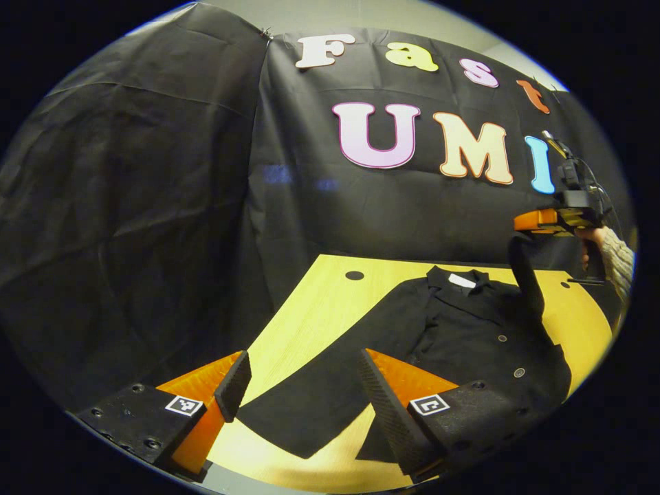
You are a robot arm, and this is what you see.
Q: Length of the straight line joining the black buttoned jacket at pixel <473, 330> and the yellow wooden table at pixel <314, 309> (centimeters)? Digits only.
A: 33.1
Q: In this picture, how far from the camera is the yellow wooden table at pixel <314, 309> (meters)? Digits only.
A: 0.415
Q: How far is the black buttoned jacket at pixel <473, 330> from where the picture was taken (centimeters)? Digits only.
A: 33.2
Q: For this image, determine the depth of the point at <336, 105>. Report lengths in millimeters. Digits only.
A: 648
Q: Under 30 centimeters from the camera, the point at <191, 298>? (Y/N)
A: N
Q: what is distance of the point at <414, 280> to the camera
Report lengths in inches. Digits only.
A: 21.2
